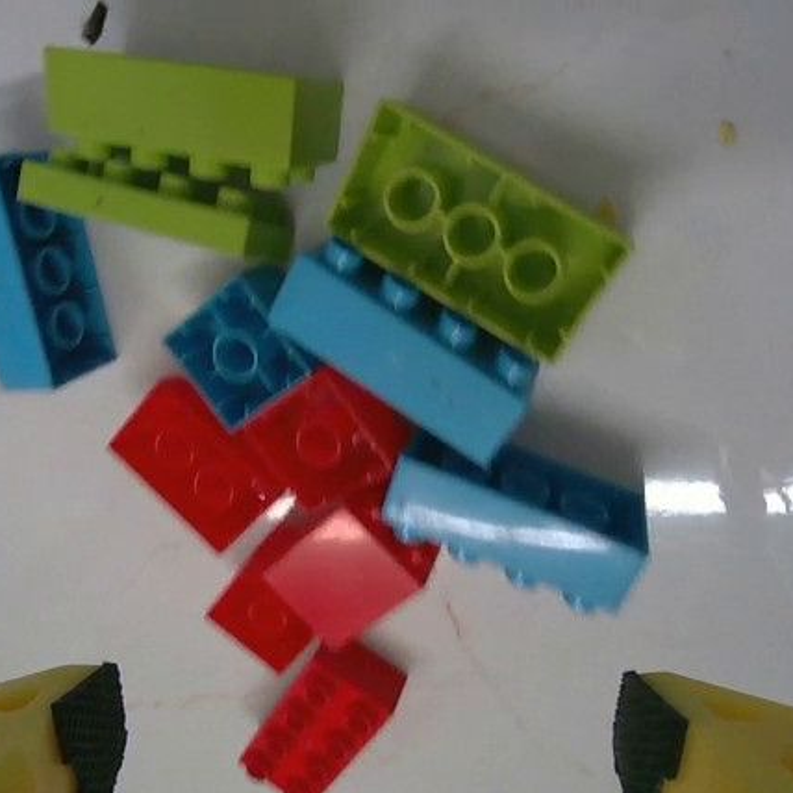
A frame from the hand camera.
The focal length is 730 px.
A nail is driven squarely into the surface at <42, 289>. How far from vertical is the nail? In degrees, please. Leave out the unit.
83
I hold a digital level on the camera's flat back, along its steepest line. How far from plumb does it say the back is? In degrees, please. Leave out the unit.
65
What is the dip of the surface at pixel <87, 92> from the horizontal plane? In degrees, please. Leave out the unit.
1
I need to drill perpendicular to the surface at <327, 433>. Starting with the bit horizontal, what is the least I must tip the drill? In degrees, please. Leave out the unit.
86
